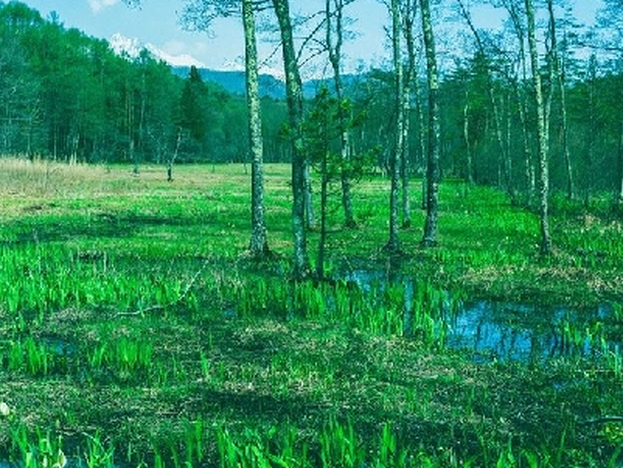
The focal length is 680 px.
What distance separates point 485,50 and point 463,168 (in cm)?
2542

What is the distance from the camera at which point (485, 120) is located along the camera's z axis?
59.7 metres

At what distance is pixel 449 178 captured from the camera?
65248mm

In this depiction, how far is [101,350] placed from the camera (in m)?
7.14

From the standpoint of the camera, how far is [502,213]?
90.1 ft

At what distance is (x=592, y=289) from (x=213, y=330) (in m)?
6.81

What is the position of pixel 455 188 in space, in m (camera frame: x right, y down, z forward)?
(9.18, -2.87, 46.14)

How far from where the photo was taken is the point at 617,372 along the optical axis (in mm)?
7389

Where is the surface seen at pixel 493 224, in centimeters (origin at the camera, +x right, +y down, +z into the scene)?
(572, -27, 2291)

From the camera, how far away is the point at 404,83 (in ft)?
67.5

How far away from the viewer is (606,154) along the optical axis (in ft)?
126

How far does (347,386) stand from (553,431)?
1.88 m

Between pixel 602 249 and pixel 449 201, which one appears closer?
pixel 602 249

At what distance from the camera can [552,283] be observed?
41.2 ft

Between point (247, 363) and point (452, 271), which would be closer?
point (247, 363)

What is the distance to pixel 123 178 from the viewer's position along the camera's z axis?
47.4 metres

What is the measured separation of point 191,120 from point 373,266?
67.8 metres

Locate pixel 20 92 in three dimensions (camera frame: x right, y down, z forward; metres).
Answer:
(-16.81, -8.20, 38.07)

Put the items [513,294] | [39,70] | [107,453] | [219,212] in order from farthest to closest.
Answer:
[39,70] > [219,212] > [513,294] > [107,453]

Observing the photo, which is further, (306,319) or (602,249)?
(602,249)

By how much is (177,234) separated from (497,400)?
12.8 meters

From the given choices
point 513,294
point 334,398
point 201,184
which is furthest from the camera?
point 201,184

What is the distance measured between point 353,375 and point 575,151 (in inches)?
1333
